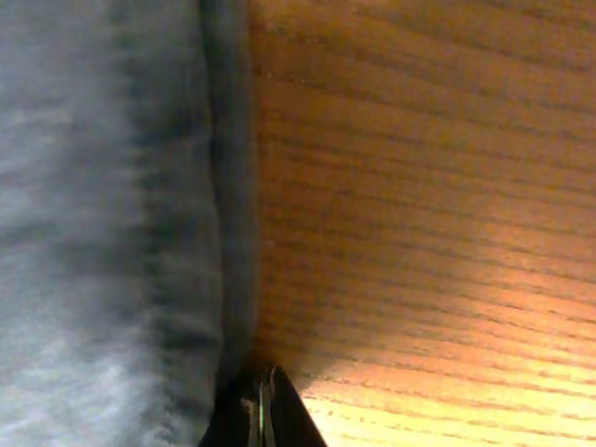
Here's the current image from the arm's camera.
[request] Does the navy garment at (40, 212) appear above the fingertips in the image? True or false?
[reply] true
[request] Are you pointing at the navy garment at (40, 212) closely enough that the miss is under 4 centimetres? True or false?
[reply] false
